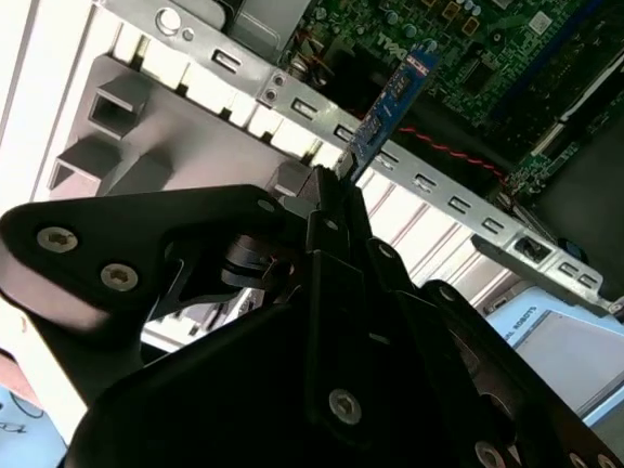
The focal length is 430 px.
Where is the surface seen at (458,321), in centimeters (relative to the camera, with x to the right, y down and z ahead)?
(3.9, 2.3, 11.5)

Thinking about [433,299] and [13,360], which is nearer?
[13,360]

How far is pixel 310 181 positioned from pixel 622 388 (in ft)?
1.79

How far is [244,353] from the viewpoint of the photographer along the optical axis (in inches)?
2.97

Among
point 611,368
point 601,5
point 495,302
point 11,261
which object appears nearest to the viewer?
point 11,261

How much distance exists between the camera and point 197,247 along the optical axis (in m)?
0.10

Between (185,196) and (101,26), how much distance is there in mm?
292

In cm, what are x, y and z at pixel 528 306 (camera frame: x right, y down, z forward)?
(20.9, 7.0, 41.8)

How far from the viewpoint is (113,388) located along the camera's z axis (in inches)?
2.37

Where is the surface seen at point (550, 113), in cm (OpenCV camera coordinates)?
(15.7, -7.9, 28.2)

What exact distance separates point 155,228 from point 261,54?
12.3cm

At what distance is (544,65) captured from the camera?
31.1cm

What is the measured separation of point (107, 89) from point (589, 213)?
37.2cm

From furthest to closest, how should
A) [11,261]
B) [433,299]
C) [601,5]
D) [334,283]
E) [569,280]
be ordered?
1. [601,5]
2. [569,280]
3. [433,299]
4. [334,283]
5. [11,261]

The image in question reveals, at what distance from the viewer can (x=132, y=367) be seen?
0.07 meters

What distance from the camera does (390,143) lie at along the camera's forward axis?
0.637 feet

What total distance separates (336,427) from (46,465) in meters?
2.27

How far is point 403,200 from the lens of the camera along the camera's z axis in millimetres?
399

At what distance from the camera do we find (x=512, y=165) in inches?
8.47

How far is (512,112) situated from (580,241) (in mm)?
110

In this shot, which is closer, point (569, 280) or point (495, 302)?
point (569, 280)

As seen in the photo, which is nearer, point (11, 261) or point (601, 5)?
point (11, 261)

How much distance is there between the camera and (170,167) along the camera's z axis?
0.37 metres
